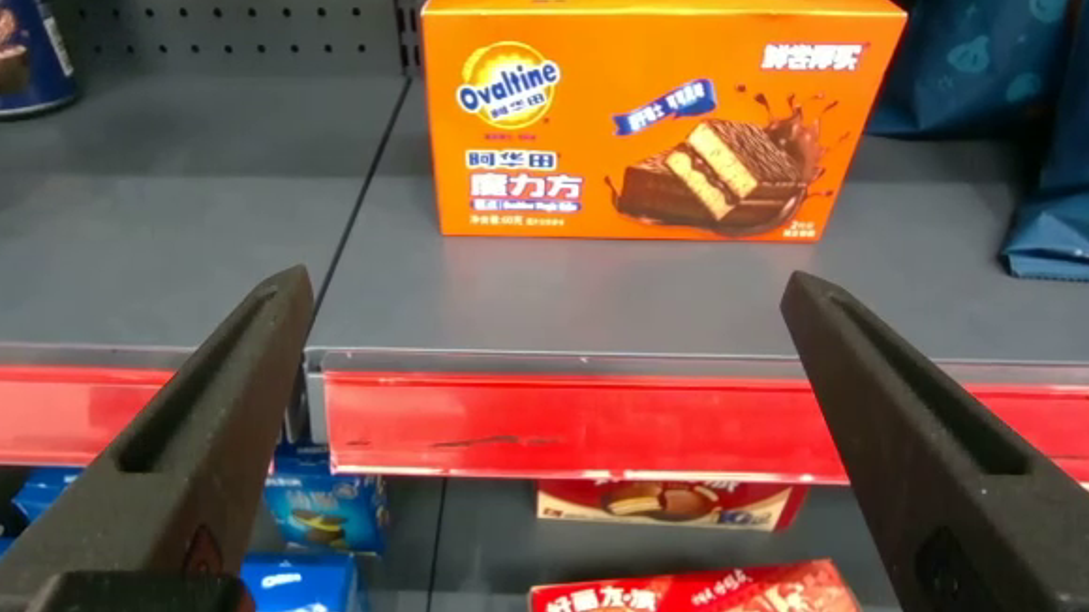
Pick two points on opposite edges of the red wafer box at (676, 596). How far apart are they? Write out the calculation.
Physical size ≈ 25.2 cm
Edges: (530, 596), (853, 596)
Apparent size = 853 - 530 = 323 px
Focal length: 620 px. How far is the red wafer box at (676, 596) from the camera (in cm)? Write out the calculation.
Depth = focal length * physical size / apparent size = 620 * 25.2 / 323 = 48.4 cm
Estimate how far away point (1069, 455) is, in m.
0.23
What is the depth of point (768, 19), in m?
0.23
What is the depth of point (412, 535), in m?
0.64
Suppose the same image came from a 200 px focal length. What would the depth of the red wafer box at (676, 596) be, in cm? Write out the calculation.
Depth = focal length * physical size / apparent size = 200 * 25.2 / 323 = 15.6 cm
